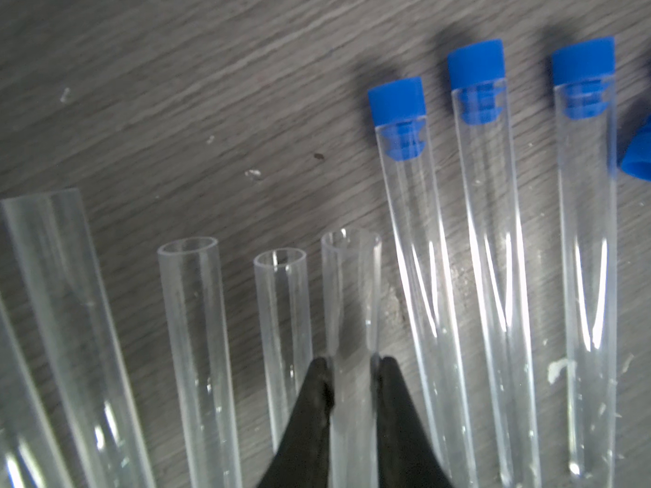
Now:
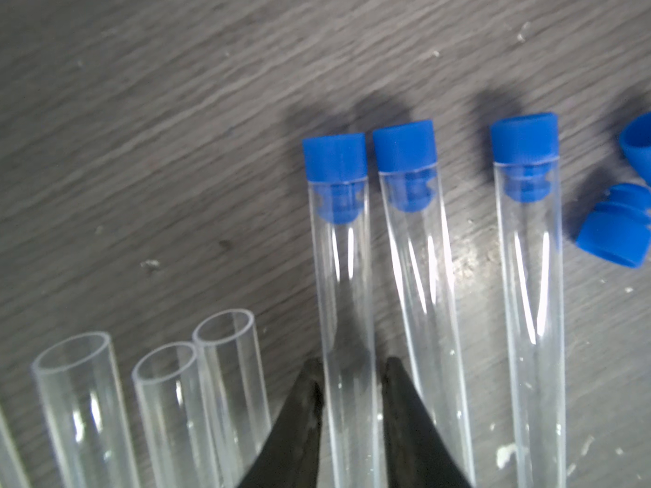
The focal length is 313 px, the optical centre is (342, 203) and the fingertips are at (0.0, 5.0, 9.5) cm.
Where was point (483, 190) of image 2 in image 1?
[542, 115]
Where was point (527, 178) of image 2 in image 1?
[586, 94]
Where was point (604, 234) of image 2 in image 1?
[649, 150]
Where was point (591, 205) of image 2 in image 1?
[633, 132]
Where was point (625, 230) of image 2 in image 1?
out of view
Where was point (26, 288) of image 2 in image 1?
[142, 192]
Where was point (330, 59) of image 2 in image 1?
out of view
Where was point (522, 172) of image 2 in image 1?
[582, 89]
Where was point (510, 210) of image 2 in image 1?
[568, 128]
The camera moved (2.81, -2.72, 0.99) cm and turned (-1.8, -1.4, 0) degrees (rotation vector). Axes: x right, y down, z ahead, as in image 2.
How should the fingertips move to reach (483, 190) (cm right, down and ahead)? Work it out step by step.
Match in image 1: (542, 115)
Lens distortion: small
Corrected for the turn = (542, 115) rotated by (1.8, 1.4, 0) degrees = (555, 103)
Shift in y = 103 - 190 = -87 px
Pixels from centre = 103 - 203 = -100 px
Depth = (focal length · move down - pixels from centre · move ahead) / shift = (313 · (-2.72) - (-100) · 0.99) / (-87) = (-851.36 - (-99)) / (-87) = -752.36 / (-87) = 8.6 cm
Right of the camera = (x - centre x) · depth / focal length = (483 - 342) · 8.6 / 313 = 3.9 cm
Down from the camera = (y - centre y) · depth / focal length = (190 - 203) · 8.6 / 313 = -0.4 cm
Offset = (right, down, depth) - fingertips = (3.9, -0.4, 8.6) - (0.0, 5.0, 9.5) = (3.9, -5.4, -0.9) cm
Between the fingers? no
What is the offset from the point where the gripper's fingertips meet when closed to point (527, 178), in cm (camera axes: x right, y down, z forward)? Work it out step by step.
Match in image 1: (586, 94)
Lens distortion: small
Corrected for the turn = (586, 94) rotated by (1.8, 1.4, 0) degrees = (602, 81)
Shift in y = 81 - 178 = -97 px
Pixels from centre = 81 - 203 = -122 px
Depth = (focal length · move down - pixels from centre · move ahead) / shift = (313 · (-2.72) - (-122) · 0.99) / (-97) = (-851.36 - (-120.78)) / (-97) = -730.58 / (-97) = 7.5 cm
Right of the camera = (x - centre x) · depth / focal length = (527 - 342) · 7.5 / 313 = 4.4 cm
Down from the camera = (y - centre y) · depth / focal length = (178 - 203) · 7.5 / 313 = -0.6 cm
Offset = (right, down, depth) - fingertips = (4.4, -0.6, 7.5) - (0.0, 5.0, 9.5) = (4.4, -5.6, -2.0) cm
Between the fingers? no
